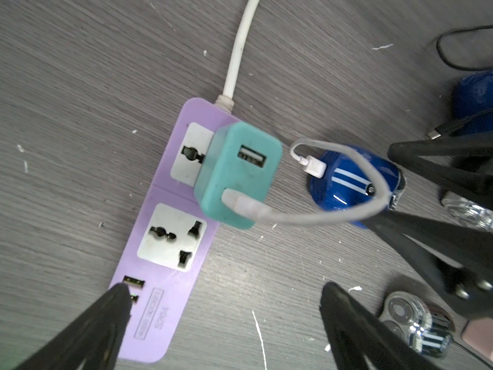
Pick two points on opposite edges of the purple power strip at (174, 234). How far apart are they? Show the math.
Actual size ≈ 4.6 cm
Opposite edges: (136, 218), (208, 248)
Size in the image = √((208 − 136)² + (248 − 218)²) = 78 px
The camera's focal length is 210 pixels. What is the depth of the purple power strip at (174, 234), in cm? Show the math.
Depth = focal length × actual size / size in the image = 210 × 4.6 / 78 = 12.4 cm
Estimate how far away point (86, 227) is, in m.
0.141
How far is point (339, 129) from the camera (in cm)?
18.0
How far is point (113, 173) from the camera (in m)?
0.142
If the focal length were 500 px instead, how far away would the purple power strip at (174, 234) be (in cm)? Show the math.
Depth = focal length × actual size / size in the image = 500 × 4.6 / 78 = 29.5 cm
